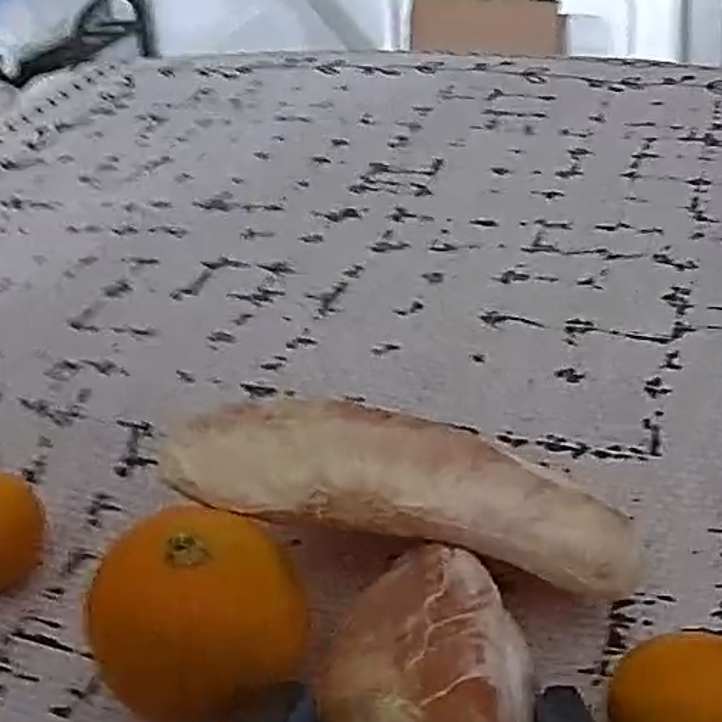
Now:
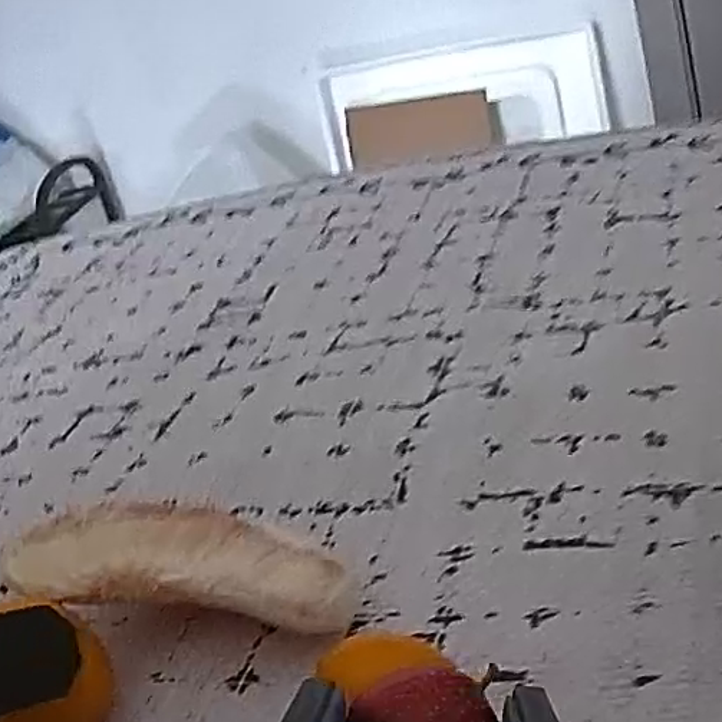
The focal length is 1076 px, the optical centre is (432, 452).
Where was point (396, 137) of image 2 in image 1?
[460, 29]
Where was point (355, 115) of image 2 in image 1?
[419, 0]
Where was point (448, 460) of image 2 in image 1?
[708, 414]
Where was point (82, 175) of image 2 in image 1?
[124, 9]
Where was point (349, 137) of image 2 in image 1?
[410, 20]
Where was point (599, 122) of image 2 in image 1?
[667, 59]
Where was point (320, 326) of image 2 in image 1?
[512, 218]
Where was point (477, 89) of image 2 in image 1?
out of view
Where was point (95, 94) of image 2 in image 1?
out of view
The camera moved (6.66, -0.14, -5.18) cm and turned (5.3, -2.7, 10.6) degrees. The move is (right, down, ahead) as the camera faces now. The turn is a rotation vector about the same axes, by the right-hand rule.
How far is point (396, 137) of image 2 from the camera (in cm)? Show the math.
Match in image 1: (460, 29)
Lens distortion: too large to triangulate
Depth ≈ 169.1 cm
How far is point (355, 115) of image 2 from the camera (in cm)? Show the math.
Match in image 1: (419, 0)
Lens distortion: too large to triangulate
Depth ≈ 169.6 cm
